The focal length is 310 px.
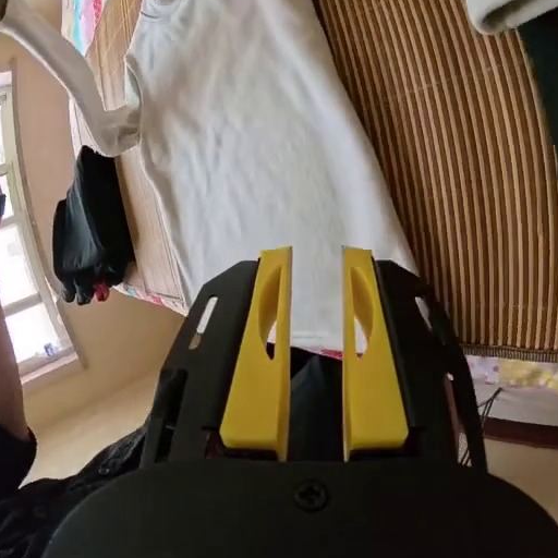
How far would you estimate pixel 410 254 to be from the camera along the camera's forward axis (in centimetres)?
27.8

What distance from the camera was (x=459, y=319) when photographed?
0.27 m

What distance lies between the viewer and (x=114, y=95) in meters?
0.72

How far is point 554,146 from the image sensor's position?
0.16m

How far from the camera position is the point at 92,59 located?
0.80 m
